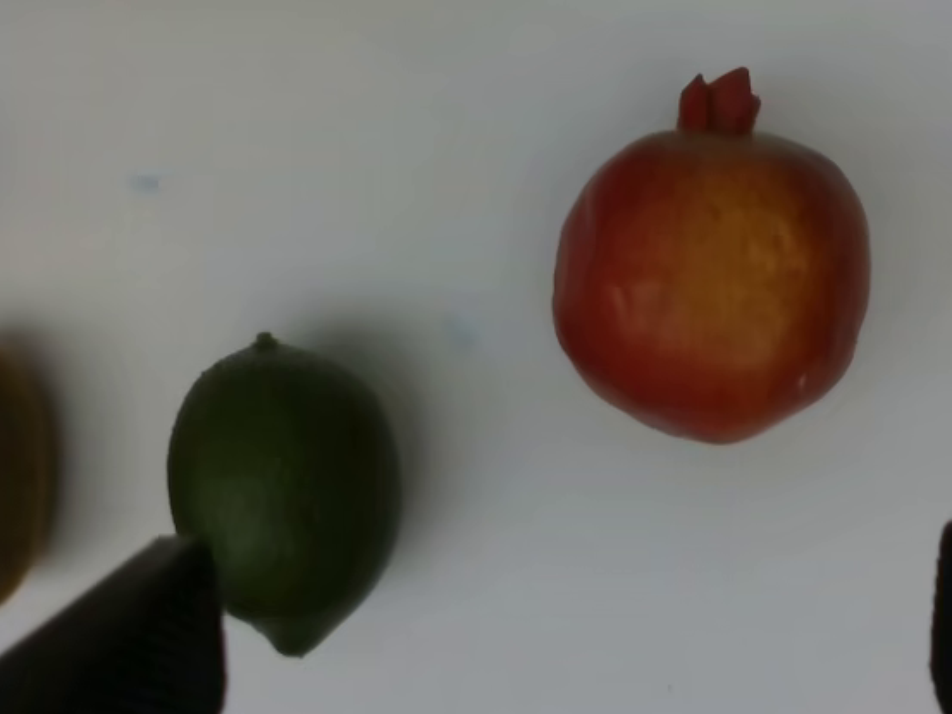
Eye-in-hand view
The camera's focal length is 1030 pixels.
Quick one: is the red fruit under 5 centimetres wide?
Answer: no
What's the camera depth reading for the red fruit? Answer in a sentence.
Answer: From the look of it, the red fruit is 23.0 centimetres from the camera.
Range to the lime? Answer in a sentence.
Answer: The distance from the camera to the lime is 25.7 centimetres.
